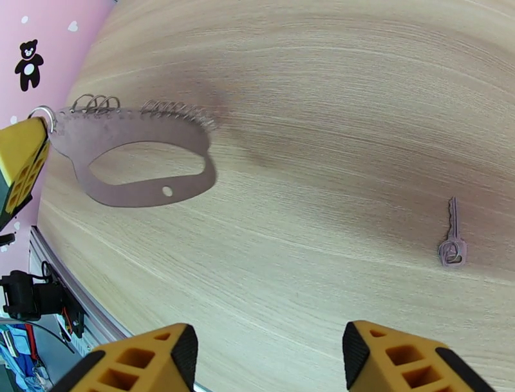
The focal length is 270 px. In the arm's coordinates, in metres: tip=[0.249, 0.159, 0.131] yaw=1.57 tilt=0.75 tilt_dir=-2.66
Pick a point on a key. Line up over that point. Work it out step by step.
Key: at (453, 248)
Going straight down, the gripper lands at: (333, 291)
Offset right in the image ≈ 0.098 m
Offset up in the image ≈ 0.027 m
Image right, in the arm's axes = (cos(yaw), sin(yaw)) = (cos(1.57), sin(1.57)) = (0.001, 1.000)
Image up, in the arm's axes = (-sin(yaw), cos(yaw)) = (-1.000, 0.001)
Move = offset right × image right + offset up × image up = 0.098 × (0.001, 1.000) + 0.027 × (-1.000, 0.001) = (-0.027, 0.098) m
New position = tip + move = (0.249, 0.159) + (-0.027, 0.098) = (0.222, 0.257) m
Length of the move = √((-0.027)² + 0.098²) = 0.102 m
Lined up already (within 0.02 m)? 0.102 ≥ 0.02, so no
